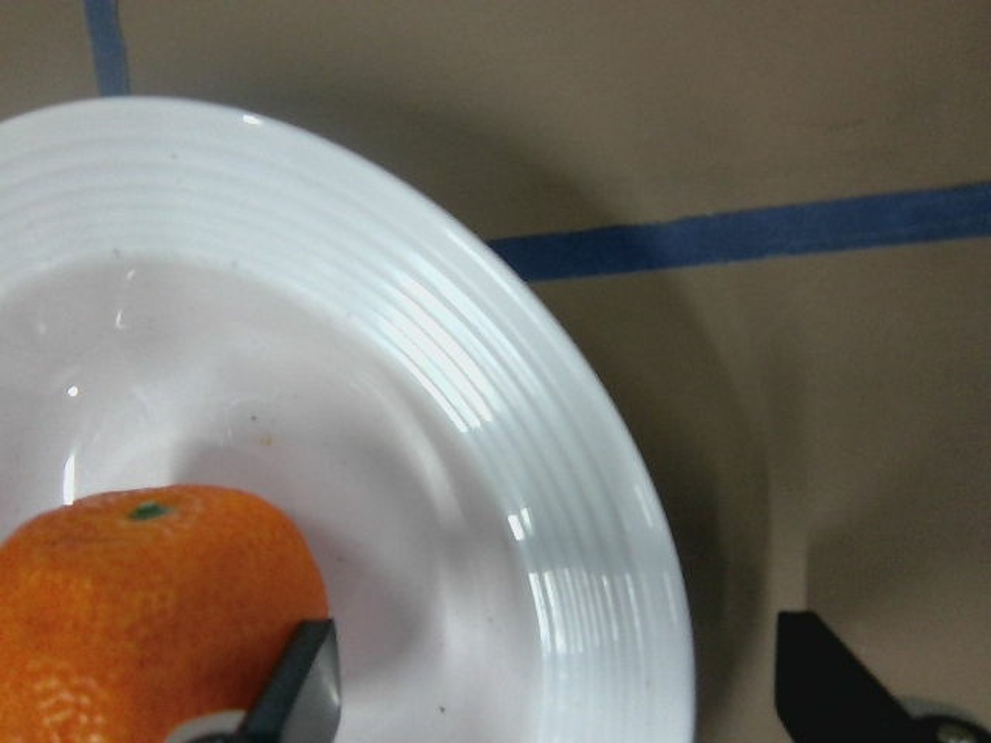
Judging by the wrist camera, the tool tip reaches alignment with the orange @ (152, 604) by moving up.
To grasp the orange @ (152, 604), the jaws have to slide left.
